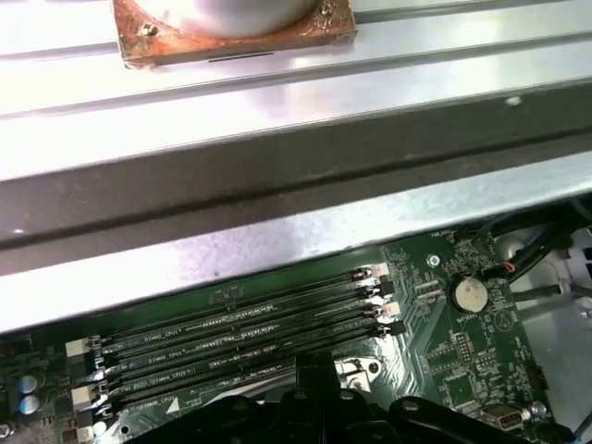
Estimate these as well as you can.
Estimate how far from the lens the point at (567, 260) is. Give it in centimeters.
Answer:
approximately 24.5 cm
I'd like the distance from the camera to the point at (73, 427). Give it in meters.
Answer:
approximately 0.169 m
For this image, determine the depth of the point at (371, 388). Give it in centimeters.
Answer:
approximately 19.4 cm
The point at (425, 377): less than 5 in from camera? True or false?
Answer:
false
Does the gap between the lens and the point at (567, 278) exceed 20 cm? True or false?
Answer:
true
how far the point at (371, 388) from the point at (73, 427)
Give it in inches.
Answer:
approximately 5.7 in
